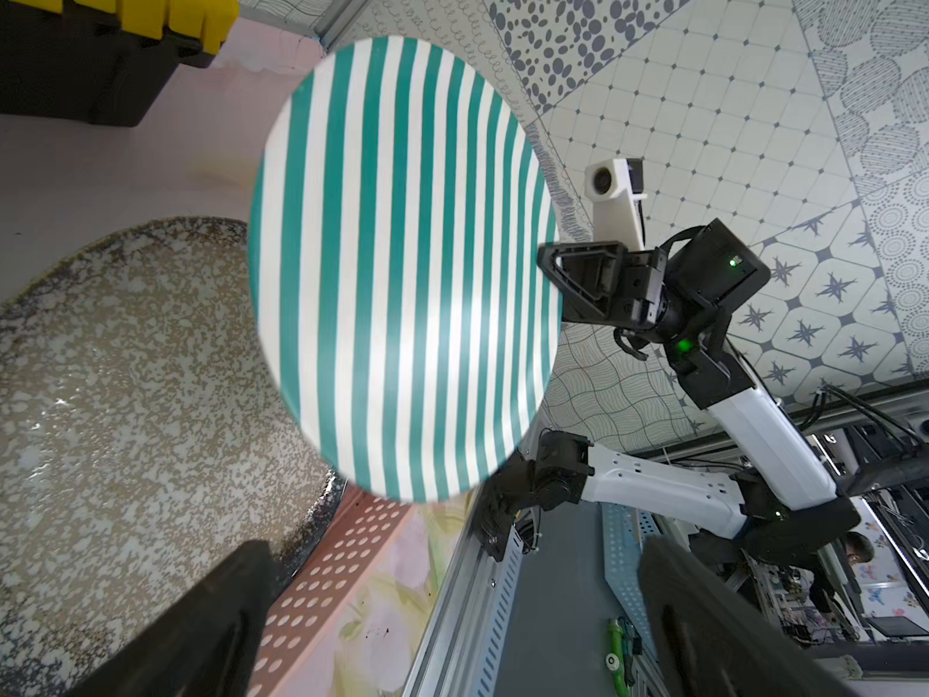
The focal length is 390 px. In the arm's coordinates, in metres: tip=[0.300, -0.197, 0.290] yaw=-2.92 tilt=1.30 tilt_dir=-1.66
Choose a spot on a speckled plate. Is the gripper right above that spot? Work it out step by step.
Speckled plate: pixel (110, 451)
Spot straight below the gripper: (115, 636)
Offset right in the image ≈ -0.056 m
Offset up in the image ≈ 0.070 m
Image right, in the arm's axes = (cos(yaw), sin(yaw)) = (cos(-2.92), sin(-2.92)) = (-0.976, -0.220)
Image up, in the arm's axes = (-sin(yaw), cos(yaw)) = (0.220, -0.976)
Move = offset right × image right + offset up × image up = -0.056 × (-0.976, -0.220) + 0.070 × (0.220, -0.976) = (0.070, -0.056) m
New position = tip + move = (0.300, -0.197) + (0.070, -0.056) = (0.370, -0.253) m
Distance to move = √(0.070² + (-0.056)²) = 0.090 m
Lined up (within 0.02 m)? 0.090 ≥ 0.02, so no
